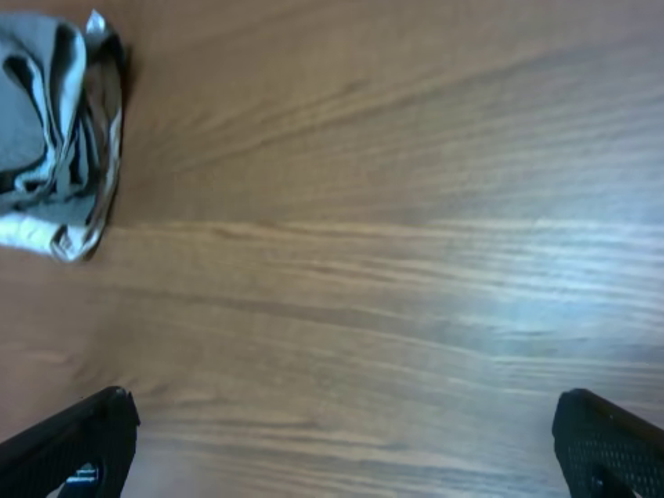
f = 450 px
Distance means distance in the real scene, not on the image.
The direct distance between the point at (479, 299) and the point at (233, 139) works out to 0.289 m.
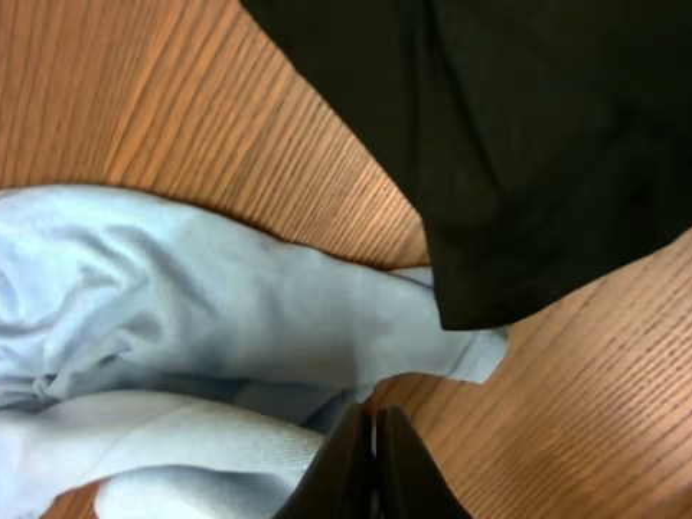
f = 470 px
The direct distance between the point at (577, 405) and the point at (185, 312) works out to 0.212 m.
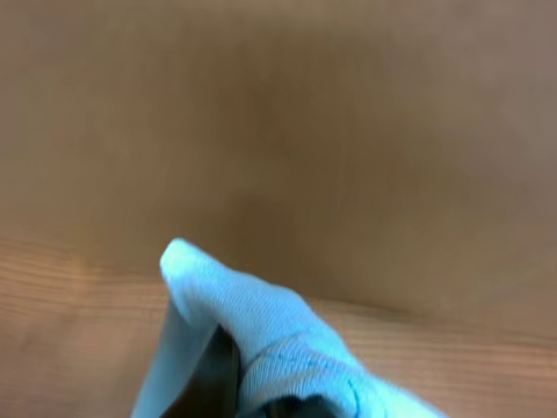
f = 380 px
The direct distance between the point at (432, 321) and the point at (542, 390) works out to 0.106 m.
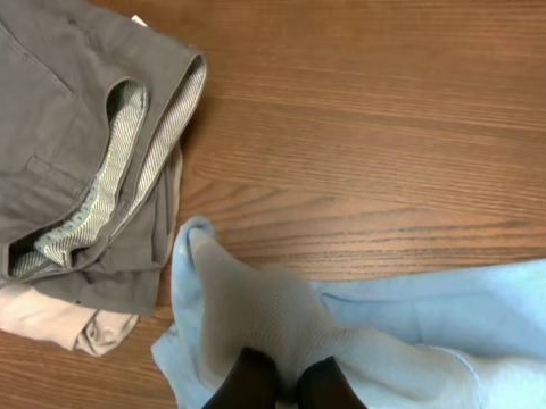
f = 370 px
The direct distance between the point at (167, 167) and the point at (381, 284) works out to 0.219 m.
